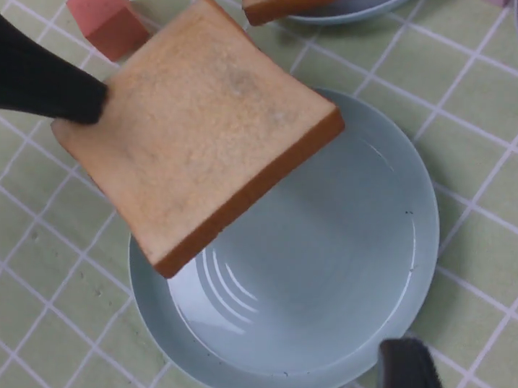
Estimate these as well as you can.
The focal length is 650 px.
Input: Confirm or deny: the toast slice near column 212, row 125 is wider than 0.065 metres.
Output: Yes
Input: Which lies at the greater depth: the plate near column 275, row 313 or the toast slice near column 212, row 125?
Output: plate
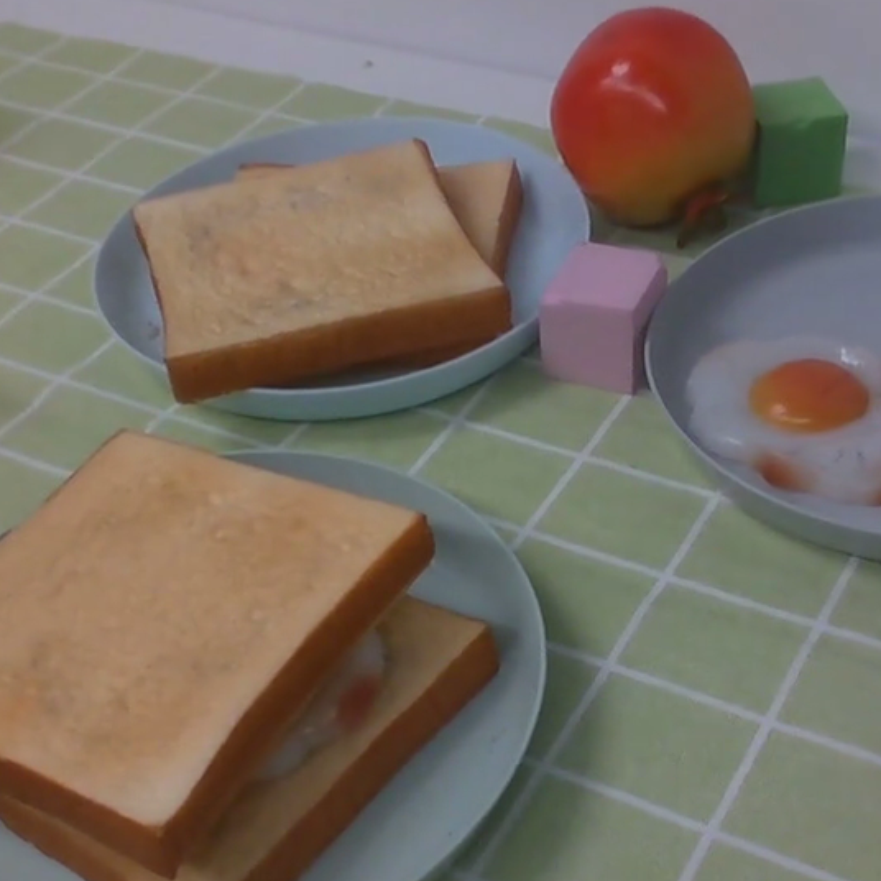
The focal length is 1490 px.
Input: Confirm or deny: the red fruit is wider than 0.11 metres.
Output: No
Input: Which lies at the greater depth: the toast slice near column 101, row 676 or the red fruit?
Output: red fruit
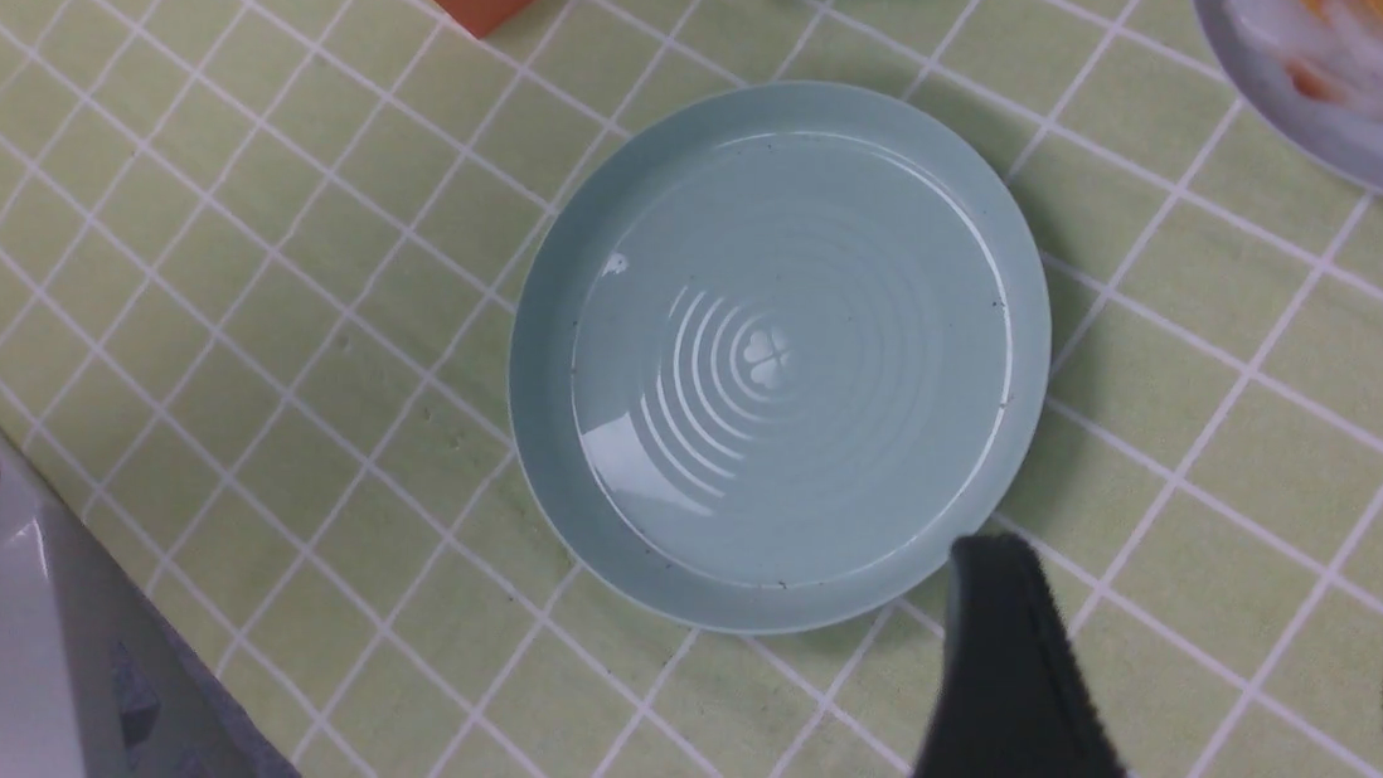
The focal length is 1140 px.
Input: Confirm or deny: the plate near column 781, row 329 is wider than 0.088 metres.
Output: Yes
